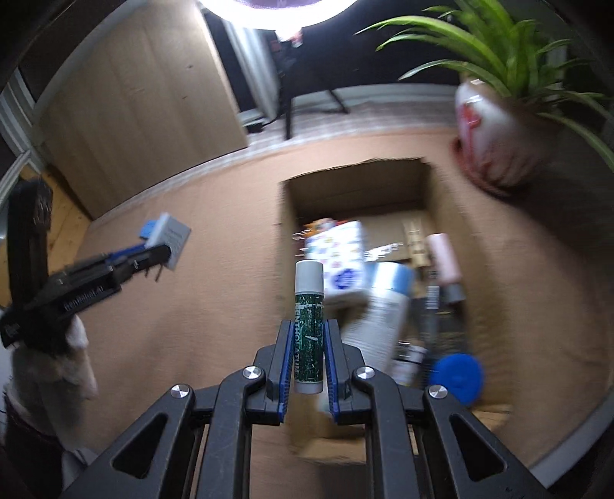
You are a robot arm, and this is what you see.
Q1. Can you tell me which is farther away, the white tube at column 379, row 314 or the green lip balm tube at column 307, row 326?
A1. the white tube

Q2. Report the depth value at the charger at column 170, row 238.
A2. approx. 204 mm

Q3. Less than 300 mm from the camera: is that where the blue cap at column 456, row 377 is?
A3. yes

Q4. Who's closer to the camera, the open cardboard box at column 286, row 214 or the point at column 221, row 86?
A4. the open cardboard box at column 286, row 214

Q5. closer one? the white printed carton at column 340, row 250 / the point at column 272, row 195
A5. the white printed carton at column 340, row 250

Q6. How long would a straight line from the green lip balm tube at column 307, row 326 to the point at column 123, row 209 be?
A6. approx. 608 mm

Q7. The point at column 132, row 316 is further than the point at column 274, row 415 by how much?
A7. approx. 223 mm

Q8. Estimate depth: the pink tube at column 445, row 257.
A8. approx. 203 mm

